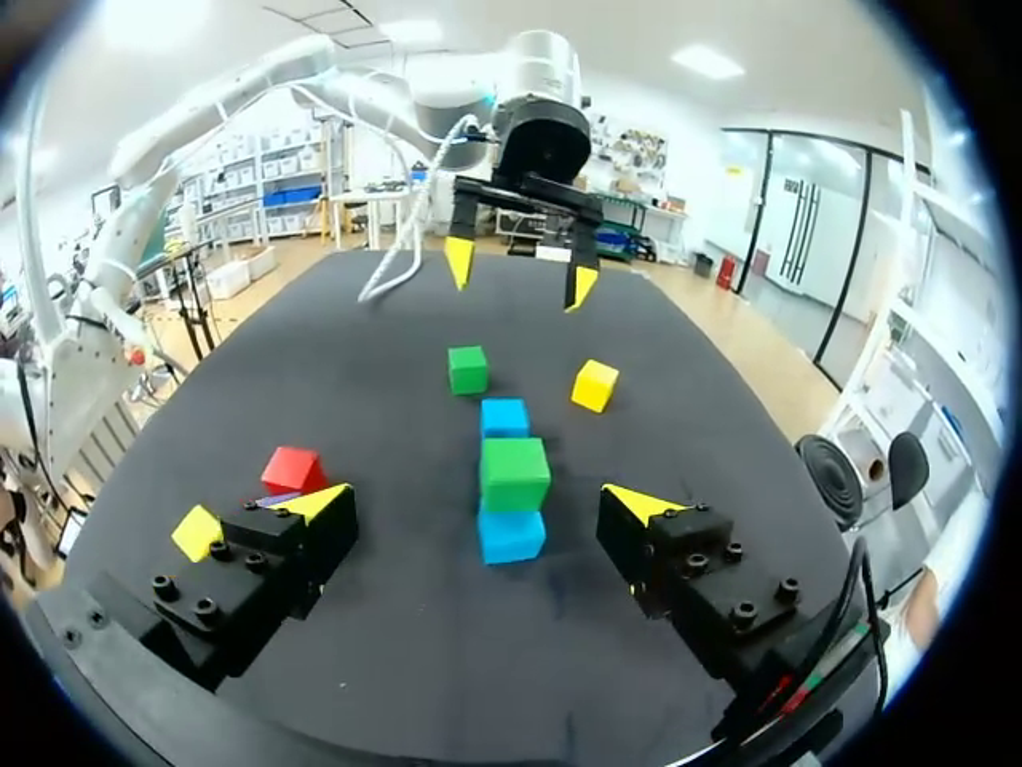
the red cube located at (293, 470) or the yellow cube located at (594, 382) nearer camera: red cube
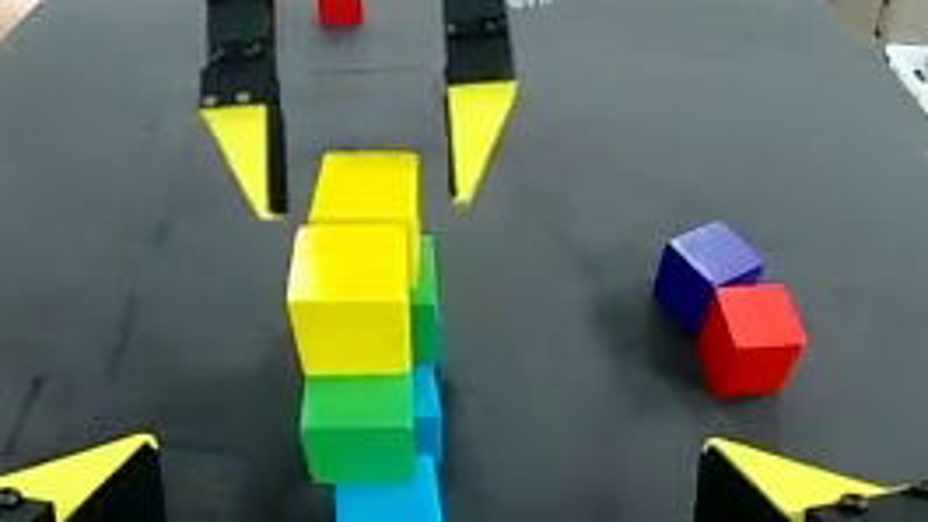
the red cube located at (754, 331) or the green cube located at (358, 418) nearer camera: green cube
